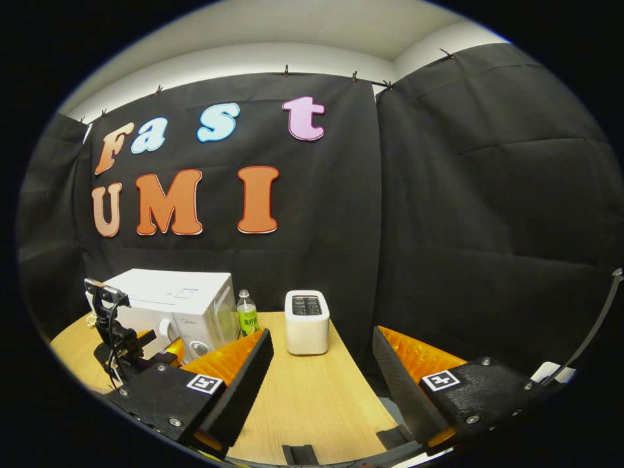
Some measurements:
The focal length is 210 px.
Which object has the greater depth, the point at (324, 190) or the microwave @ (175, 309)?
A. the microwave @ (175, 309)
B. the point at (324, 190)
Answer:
B. the point at (324, 190)
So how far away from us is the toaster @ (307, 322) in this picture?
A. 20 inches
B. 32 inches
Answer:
A. 20 inches
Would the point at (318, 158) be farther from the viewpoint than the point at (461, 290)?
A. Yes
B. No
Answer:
A. Yes
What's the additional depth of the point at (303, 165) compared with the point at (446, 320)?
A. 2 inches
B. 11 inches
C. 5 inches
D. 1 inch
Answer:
B. 11 inches
